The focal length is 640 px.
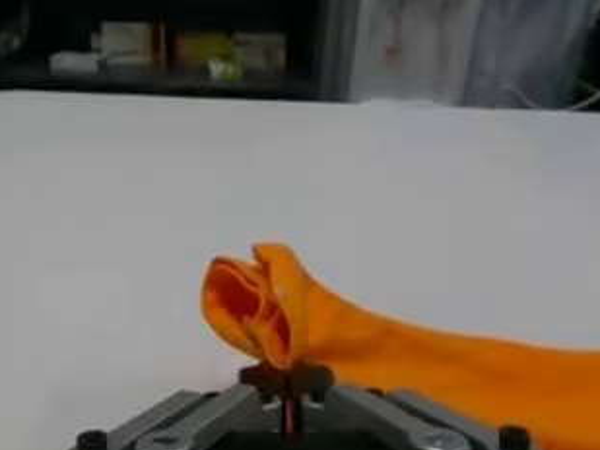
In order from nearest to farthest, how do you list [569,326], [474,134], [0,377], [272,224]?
[0,377] → [569,326] → [272,224] → [474,134]

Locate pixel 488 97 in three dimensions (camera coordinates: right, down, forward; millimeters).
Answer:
(558, -380, 1967)

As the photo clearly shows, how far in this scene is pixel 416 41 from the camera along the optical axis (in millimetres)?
1597

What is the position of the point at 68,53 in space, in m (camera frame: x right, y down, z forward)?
(-0.640, -0.474, 1.721)

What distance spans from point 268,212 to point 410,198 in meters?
0.11

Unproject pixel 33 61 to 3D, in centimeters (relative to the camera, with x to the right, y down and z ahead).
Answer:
(-73.7, -45.4, 171.4)

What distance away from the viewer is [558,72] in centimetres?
202.1

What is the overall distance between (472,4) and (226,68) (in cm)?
63.0

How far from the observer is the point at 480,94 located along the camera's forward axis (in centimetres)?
193.3

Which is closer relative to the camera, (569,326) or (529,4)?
(569,326)

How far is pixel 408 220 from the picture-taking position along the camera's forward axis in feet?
1.47

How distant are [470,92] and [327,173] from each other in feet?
5.09

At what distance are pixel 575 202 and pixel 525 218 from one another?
0.06 meters

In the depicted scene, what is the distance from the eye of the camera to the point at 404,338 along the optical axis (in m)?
0.29

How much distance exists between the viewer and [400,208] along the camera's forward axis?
0.46 meters

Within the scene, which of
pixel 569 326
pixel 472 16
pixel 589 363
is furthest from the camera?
pixel 472 16

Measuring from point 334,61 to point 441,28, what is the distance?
29.3cm

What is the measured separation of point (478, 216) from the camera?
46.2 cm

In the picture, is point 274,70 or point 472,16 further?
point 274,70

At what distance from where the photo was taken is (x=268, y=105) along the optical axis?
0.62m

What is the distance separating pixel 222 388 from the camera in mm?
295

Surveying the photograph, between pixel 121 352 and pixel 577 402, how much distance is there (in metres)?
0.21

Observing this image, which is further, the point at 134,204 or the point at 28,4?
the point at 28,4
